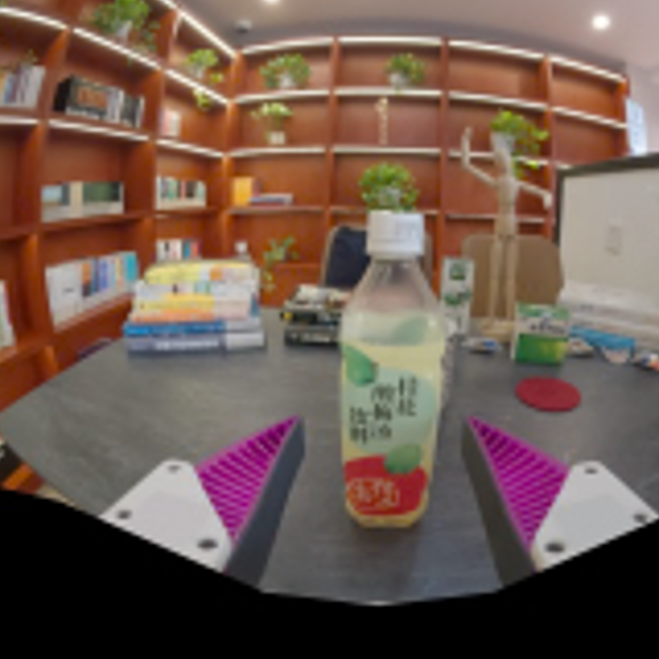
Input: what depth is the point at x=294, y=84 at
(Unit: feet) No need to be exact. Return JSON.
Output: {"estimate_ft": 7}
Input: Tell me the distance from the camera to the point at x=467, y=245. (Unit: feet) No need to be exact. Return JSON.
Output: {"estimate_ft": 3}
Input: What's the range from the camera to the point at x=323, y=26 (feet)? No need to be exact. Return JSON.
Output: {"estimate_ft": 6}
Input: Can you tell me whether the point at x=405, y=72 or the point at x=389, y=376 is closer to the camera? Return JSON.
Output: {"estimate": "point at x=389, y=376"}
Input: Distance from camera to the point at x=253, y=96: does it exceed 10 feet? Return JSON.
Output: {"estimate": false}
